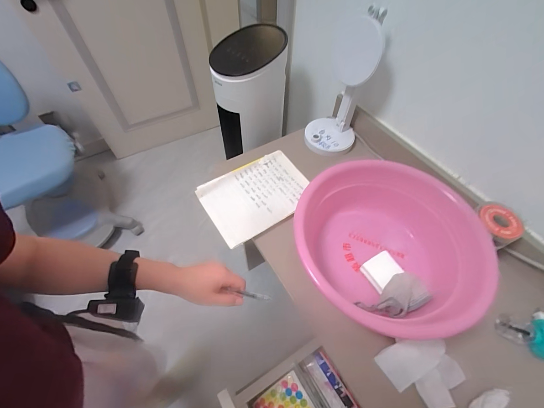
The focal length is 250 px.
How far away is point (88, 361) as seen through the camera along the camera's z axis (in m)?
0.386

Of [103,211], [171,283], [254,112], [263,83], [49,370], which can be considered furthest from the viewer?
[103,211]

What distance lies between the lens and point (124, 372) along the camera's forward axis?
0.464 metres

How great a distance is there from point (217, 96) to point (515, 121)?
2.945 ft

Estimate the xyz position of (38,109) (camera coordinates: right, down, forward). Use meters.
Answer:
(-1.419, -0.572, 1.538)

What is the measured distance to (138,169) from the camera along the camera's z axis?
1757 mm

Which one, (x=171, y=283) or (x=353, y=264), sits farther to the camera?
(x=353, y=264)

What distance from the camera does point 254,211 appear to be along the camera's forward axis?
0.617 meters

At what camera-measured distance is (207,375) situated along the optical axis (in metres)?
1.058

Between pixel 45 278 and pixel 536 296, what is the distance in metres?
0.852

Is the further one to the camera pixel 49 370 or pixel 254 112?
pixel 254 112

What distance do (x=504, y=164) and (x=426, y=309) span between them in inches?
25.93

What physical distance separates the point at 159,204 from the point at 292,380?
1.444 m

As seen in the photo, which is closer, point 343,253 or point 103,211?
point 343,253

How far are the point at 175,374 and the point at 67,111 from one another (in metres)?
1.621

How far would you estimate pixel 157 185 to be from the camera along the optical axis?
171.0 centimetres

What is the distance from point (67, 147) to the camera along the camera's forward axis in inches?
47.98

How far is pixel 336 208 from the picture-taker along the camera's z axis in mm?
603

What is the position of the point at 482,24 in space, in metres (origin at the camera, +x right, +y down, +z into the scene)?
(0.600, -0.510, 0.722)

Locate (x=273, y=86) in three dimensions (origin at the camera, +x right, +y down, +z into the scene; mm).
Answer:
(4, -329, 708)

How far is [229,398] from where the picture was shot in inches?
17.36

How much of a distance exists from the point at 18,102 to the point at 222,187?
1.203 metres

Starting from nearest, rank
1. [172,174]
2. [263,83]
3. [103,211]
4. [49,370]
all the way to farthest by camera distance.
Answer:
1. [49,370]
2. [263,83]
3. [103,211]
4. [172,174]
